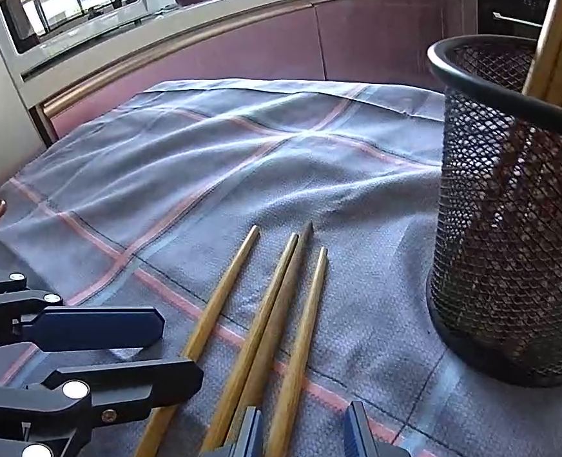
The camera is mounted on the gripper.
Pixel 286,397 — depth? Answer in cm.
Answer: 12.5
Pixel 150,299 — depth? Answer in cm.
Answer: 18.0
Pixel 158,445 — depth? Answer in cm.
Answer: 12.0
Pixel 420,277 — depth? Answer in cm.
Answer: 15.8
